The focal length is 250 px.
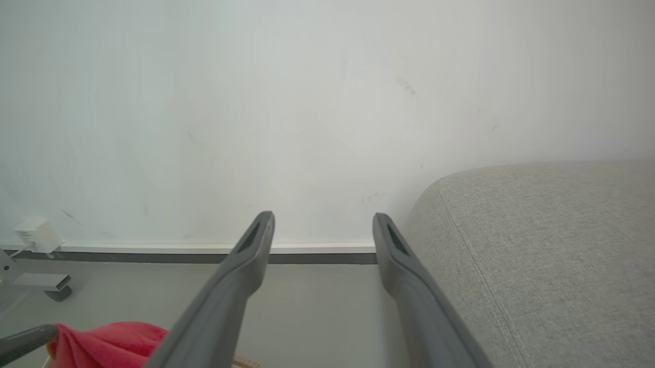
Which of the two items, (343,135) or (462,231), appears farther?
(343,135)

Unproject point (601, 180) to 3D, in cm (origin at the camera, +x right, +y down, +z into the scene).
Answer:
(30.8, -2.6, 26.0)

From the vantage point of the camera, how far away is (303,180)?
54.5 cm

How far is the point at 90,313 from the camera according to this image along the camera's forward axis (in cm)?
61.3

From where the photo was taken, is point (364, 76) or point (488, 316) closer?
point (488, 316)

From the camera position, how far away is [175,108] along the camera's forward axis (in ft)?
1.584

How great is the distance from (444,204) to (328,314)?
0.376 m

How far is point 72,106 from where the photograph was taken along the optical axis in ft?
1.637

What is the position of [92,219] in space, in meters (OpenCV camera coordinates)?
(-0.659, 0.045, 0.679)

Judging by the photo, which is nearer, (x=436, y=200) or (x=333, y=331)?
(x=436, y=200)

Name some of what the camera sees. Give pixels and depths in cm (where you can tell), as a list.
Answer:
- small white box (36, 232)
- seat (552, 245): 20.9 cm
- grey bracket (36, 281)
- red clothing (107, 340)

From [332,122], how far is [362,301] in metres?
0.403

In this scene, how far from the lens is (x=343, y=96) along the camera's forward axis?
44.1cm

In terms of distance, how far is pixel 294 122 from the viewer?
1.562 ft

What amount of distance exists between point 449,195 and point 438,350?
303 mm

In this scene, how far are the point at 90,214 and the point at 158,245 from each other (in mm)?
199

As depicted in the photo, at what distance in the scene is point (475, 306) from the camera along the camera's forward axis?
211 mm

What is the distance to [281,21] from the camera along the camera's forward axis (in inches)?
15.28
